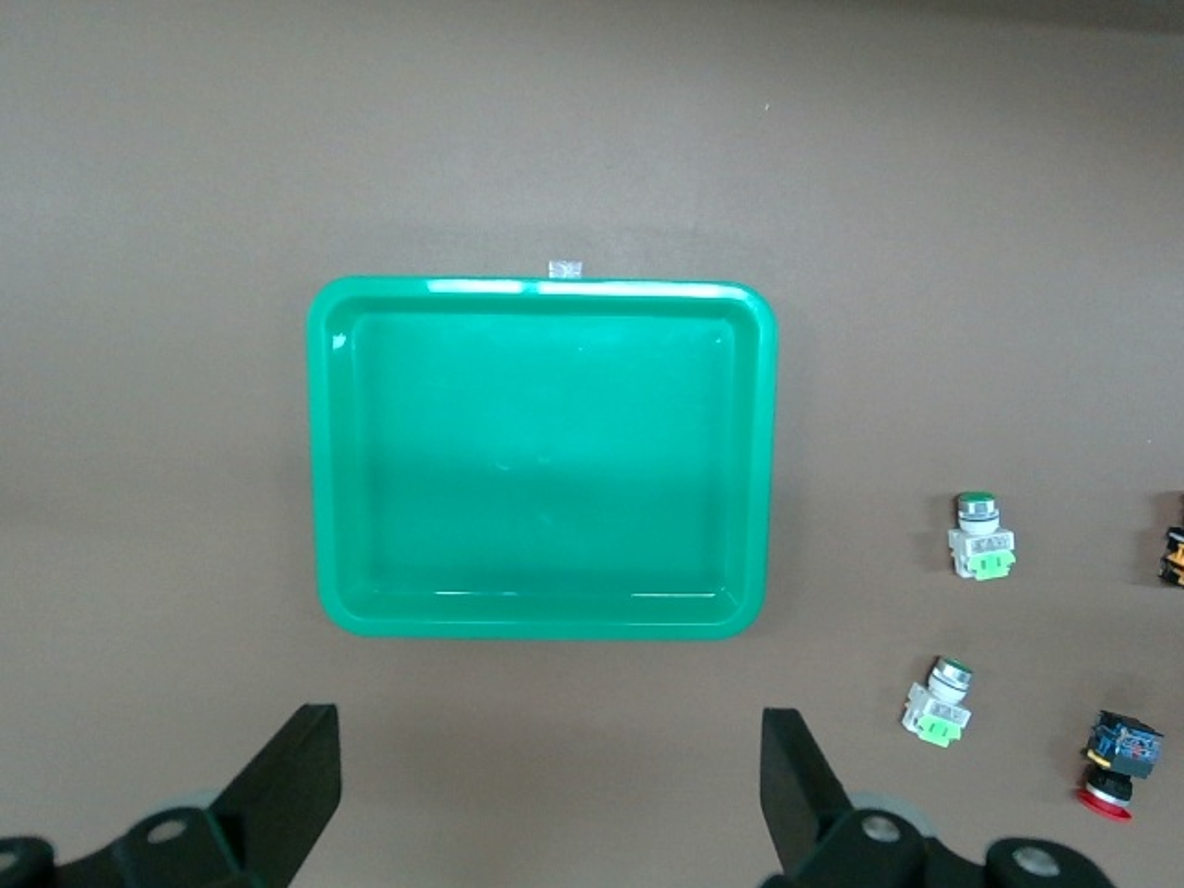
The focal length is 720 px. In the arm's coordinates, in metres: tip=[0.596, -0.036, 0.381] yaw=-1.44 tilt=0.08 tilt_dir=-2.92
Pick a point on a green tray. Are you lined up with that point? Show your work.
Green tray: pixel (541, 289)
Spot straight below the gripper: (580, 447)
Gap right in the image ~ -0.024 m
Gap up in the image ~ 0.115 m
Image right, in the arm's axes = (cos(yaw), sin(yaw)) = (cos(-1.44), sin(-1.44)) = (0.130, -0.991)
Image up, in the arm's axes = (-sin(yaw), cos(yaw)) = (0.991, 0.130)
Move = gap right * image right + gap up * image up = -0.024 * (0.130, -0.991) + 0.115 * (0.991, 0.130) = (0.111, 0.039) m
New position = tip + move = (0.596, -0.036) + (0.111, 0.039) = (0.707, 0.003) m
Length of the move = sqrt(0.111**2 + 0.039**2) = 0.118 m
Lined up (within 0.02 m)? 0.118 >= 0.02, so no
